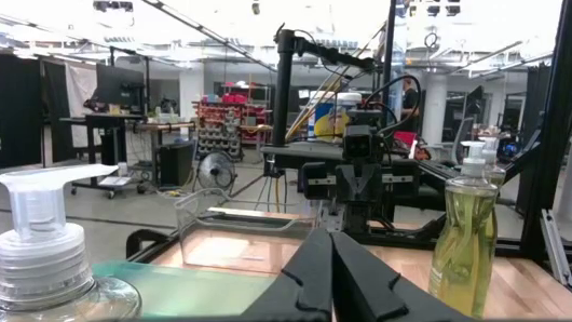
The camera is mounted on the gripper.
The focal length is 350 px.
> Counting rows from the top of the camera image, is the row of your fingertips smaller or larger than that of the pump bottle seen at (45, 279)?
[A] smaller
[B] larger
[A]
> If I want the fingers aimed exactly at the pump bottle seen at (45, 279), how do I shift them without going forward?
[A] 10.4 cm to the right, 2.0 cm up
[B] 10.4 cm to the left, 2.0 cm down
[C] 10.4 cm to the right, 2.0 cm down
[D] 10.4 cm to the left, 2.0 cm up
[B]
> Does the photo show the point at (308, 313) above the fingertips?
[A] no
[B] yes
[A]
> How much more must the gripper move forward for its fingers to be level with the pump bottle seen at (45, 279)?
1.0 cm
